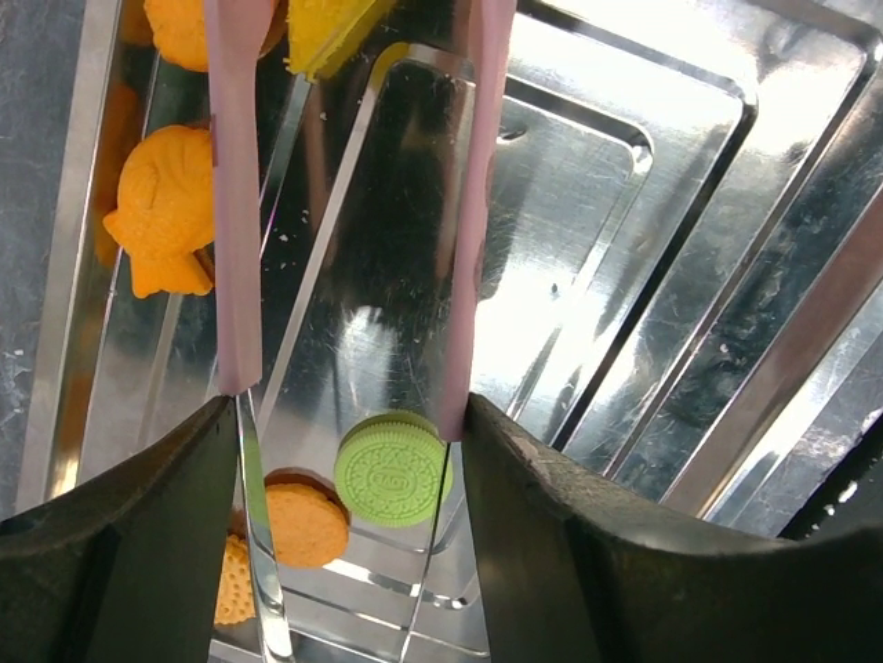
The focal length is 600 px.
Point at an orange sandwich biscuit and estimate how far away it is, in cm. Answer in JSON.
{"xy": [304, 521], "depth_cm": 23.7}
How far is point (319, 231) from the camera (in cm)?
20.1
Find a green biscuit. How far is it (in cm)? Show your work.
Pixel: (393, 470)
Edges: (335, 475), (446, 463)
Span in the image = sqrt((446 - 335)**2 + (475 - 463)**2) = 112 px
Actual span ~ 4.2 cm
Depth = focal length * actual span / span in the image = 600 * 4.2 / 112 = 22.5 cm
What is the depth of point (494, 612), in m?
0.112
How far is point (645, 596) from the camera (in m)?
0.054
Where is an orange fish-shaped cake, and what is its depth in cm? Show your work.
Pixel: (166, 210)
Edges: (156, 130), (159, 292)
Span in the image = sqrt((159 - 156)**2 + (292 - 130)**2) = 162 px
Actual span ~ 5.4 cm
Depth = focal length * actual span / span in the image = 600 * 5.4 / 162 = 20.0 cm
